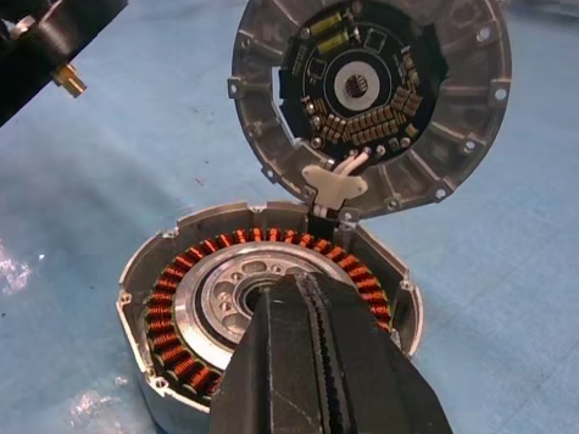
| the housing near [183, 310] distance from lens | 6 inches |
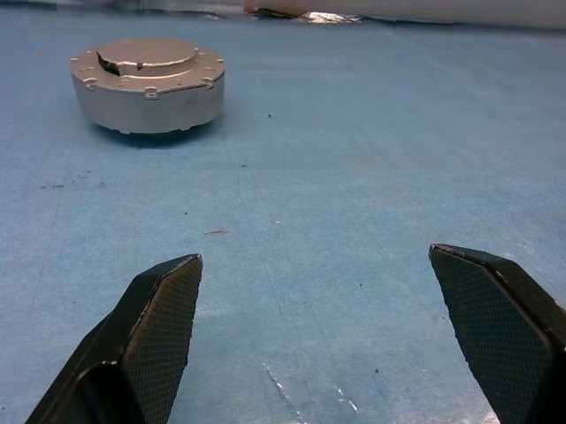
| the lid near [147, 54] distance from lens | 9 inches |
